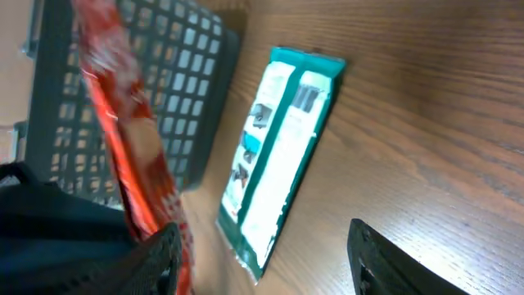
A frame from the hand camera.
How far is the red packet seen at 123,147 from the end of the gripper fingers? Answer in a sentence.
=> The red packet seen at 123,147 is 5.7 centimeters away.
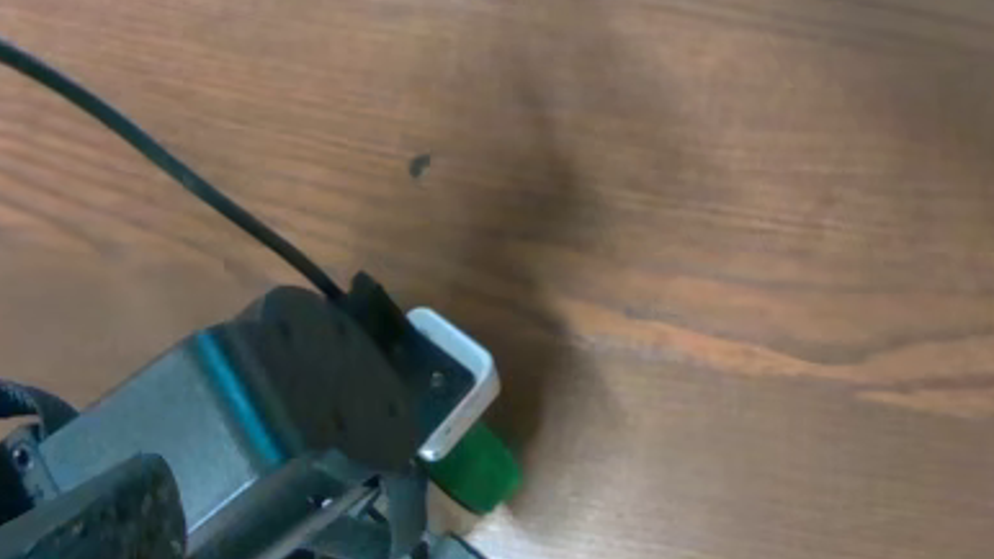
How far is the green lid seen at 472,467 from the end of the gripper fingers? Answer in a sentence.
=> The green lid seen at 472,467 is 29.6 centimeters away.
